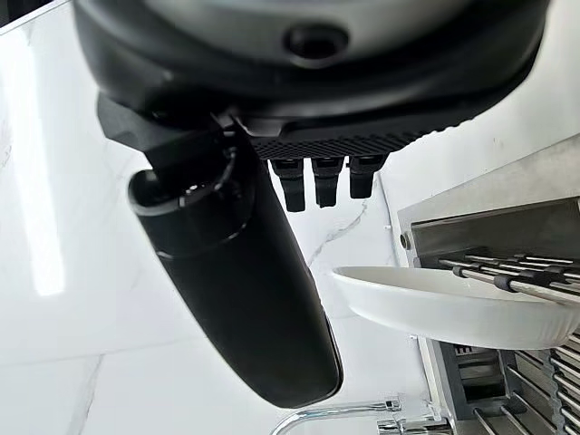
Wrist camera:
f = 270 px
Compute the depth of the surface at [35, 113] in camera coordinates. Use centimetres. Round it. 63 centimetres
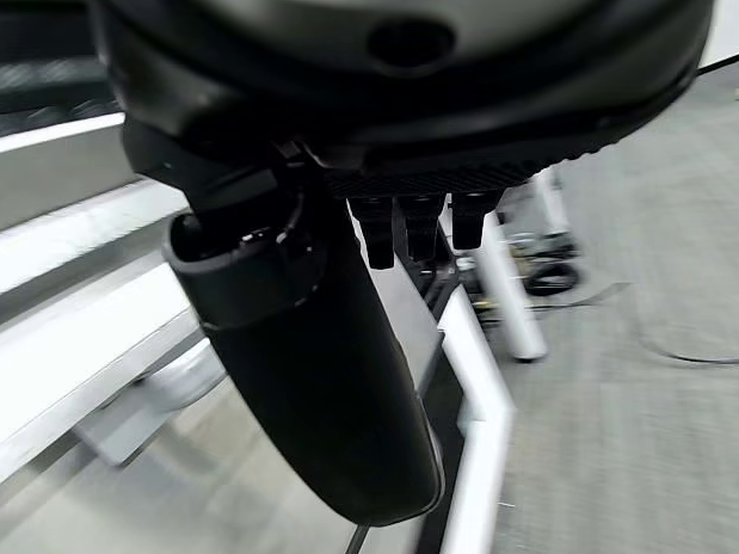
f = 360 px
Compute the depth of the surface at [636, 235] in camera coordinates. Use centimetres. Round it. 103 centimetres
